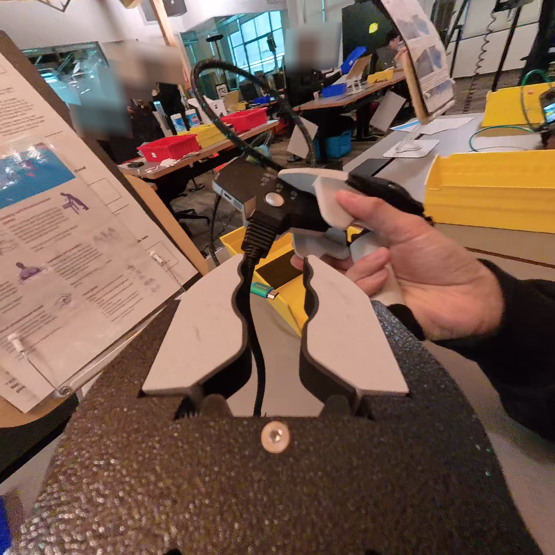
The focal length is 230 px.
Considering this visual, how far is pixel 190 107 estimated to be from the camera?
2.15m

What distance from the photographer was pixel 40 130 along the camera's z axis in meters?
0.33

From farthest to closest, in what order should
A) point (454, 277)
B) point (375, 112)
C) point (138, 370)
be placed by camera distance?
point (375, 112) → point (454, 277) → point (138, 370)

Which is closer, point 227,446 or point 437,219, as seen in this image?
point 227,446

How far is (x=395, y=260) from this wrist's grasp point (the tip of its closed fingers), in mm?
100

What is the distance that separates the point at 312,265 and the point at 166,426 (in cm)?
8.5

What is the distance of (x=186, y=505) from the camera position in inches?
1.59

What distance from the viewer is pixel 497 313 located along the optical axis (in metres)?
0.16

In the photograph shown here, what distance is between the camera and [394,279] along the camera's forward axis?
0.580 ft

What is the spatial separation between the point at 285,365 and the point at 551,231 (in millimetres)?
608

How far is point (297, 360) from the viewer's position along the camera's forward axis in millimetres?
384

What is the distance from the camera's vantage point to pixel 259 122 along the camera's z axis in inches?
78.34

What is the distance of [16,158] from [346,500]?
19.19 inches

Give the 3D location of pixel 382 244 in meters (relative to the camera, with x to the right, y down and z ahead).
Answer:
(0.085, -0.026, 0.188)

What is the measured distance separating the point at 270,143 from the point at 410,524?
5416 mm

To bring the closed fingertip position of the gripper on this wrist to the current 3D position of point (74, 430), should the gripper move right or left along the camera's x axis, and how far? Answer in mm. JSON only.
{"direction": "left", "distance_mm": 46}

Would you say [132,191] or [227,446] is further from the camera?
[132,191]

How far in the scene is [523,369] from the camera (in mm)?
169

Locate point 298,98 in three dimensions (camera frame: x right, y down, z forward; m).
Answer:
(0.280, -2.429, 3.158)

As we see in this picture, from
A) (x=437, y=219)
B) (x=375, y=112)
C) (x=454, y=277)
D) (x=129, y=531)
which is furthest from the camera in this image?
(x=375, y=112)

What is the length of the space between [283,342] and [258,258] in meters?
0.28

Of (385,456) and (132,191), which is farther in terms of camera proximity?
(132,191)

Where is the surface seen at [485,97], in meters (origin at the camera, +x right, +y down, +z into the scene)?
(3.090, -2.673, 3.459)

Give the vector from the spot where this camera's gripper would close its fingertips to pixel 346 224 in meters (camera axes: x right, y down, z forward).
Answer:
(0.052, -0.029, 0.032)

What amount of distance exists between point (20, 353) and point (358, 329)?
41.9cm

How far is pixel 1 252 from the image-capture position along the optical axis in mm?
292

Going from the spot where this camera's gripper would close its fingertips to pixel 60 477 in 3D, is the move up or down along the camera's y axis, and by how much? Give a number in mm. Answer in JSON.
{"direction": "down", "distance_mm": 51}
